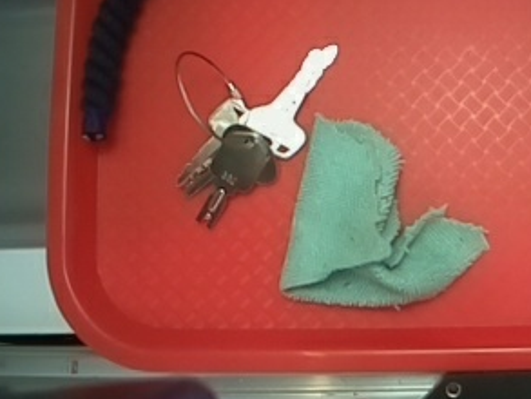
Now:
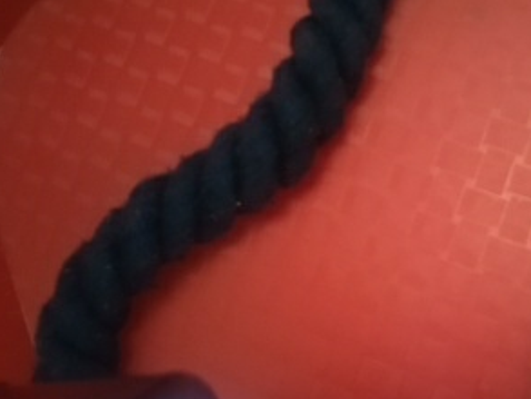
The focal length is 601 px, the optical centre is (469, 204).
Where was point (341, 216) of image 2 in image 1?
out of view
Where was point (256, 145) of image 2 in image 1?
out of view
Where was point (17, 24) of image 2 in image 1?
out of view
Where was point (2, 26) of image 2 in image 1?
out of view
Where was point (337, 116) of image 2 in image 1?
out of view
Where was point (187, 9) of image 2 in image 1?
out of view
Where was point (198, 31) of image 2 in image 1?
out of view
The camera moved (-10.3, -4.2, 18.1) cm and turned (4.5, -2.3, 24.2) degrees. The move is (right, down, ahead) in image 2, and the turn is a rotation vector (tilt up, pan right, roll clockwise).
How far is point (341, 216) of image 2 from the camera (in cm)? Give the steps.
Match in image 1: out of view, so can't triangulate
Estimated depth ≈ 13.1 cm
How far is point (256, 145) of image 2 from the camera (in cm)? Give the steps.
Match in image 1: out of view, so can't triangulate
Estimated depth ≈ 12.0 cm
